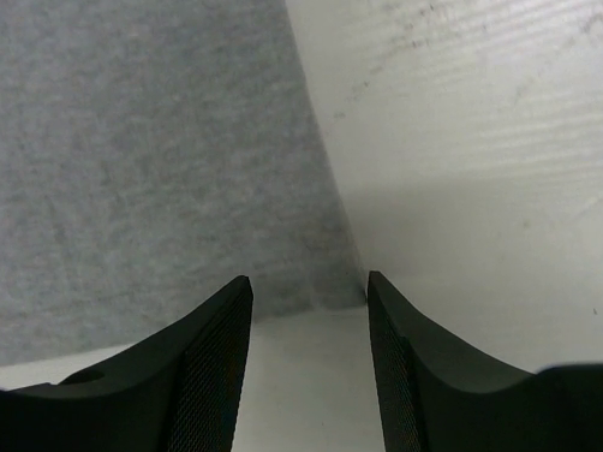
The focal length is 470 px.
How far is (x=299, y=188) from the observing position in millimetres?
157

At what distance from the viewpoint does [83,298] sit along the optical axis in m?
0.193

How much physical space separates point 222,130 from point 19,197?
0.308 ft

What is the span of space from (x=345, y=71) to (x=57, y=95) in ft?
0.357

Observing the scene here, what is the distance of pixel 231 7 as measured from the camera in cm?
15.1

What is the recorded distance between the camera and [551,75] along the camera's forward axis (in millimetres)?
128

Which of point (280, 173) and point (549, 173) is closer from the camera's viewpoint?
point (549, 173)

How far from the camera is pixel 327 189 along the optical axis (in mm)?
154

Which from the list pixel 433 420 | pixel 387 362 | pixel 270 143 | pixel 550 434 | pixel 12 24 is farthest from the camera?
pixel 12 24

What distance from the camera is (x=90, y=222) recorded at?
0.605 feet

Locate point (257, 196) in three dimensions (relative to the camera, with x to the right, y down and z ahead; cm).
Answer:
(-1.5, -1.0, 16.2)

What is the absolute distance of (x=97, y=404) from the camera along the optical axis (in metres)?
0.055

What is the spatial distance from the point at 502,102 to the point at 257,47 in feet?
0.254

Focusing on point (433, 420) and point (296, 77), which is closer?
point (433, 420)

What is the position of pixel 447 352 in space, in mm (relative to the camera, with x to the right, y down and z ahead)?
(26, 23, 84)

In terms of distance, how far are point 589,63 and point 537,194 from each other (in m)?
0.038

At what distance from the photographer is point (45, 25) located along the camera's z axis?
173 mm

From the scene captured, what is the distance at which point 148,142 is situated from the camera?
0.558 ft

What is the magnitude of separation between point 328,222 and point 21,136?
0.126 metres

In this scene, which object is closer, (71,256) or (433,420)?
(433,420)

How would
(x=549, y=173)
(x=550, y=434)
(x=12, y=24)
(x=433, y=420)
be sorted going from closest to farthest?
(x=550, y=434) < (x=433, y=420) < (x=549, y=173) < (x=12, y=24)

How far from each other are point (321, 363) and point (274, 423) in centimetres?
3.3

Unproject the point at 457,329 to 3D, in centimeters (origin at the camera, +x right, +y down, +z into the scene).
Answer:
(5.0, 3.4, 15.1)
